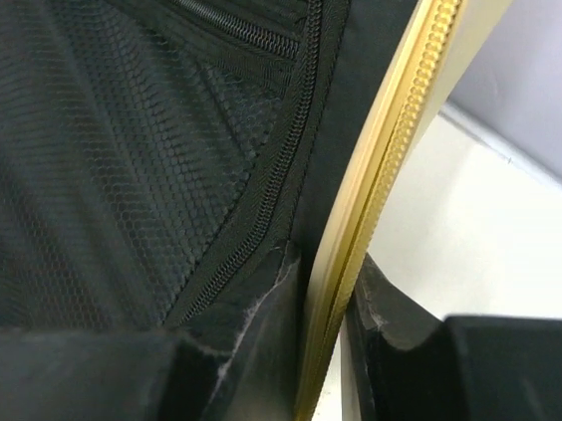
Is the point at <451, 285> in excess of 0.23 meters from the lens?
Yes.

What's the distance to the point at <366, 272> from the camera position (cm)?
11 centimeters.

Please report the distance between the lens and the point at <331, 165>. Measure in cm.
14 centimeters.

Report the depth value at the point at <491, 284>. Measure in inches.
13 inches.

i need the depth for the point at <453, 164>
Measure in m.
0.36 meters.

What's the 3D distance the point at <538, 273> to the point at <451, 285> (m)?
0.07 meters.

